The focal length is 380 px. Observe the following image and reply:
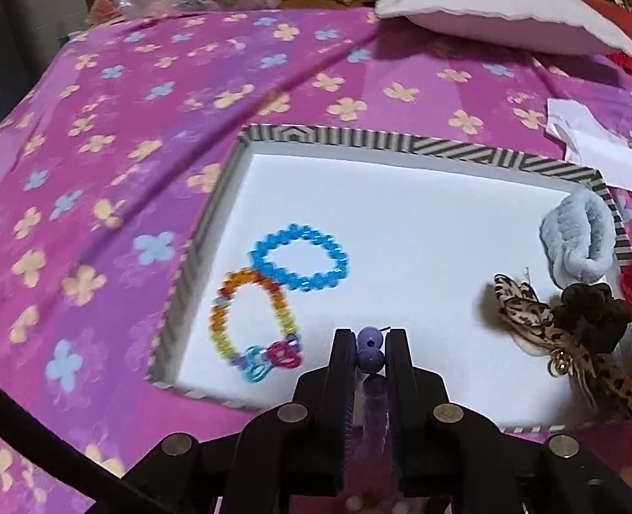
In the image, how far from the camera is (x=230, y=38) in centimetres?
50.5

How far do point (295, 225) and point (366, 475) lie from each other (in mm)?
184

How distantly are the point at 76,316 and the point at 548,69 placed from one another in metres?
0.657

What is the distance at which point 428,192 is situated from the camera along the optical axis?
12.01 inches

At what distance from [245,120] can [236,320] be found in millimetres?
220

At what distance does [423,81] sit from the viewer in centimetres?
40.6

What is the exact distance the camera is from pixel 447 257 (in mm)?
270

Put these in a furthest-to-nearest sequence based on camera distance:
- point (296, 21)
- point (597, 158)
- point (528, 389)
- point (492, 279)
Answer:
point (296, 21)
point (597, 158)
point (492, 279)
point (528, 389)

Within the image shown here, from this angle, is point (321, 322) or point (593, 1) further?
point (593, 1)

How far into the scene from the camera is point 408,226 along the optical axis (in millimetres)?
287

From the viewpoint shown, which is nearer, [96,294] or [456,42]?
[96,294]

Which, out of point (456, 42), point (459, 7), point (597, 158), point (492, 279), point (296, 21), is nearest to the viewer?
point (492, 279)

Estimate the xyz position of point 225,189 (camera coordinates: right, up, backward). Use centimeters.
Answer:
(-7.3, 5.3, -29.0)

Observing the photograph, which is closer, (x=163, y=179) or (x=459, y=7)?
(x=163, y=179)

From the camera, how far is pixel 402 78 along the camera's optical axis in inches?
16.19

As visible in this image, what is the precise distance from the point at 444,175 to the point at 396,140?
0.055 meters

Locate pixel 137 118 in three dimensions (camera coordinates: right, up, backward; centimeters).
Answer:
(-22.6, 16.5, -40.4)

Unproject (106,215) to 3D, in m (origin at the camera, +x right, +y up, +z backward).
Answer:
(-0.191, 0.034, -0.299)

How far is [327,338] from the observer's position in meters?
0.242

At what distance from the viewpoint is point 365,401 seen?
0.409 feet

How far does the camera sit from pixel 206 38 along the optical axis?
0.516 meters

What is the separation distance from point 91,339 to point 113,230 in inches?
3.82
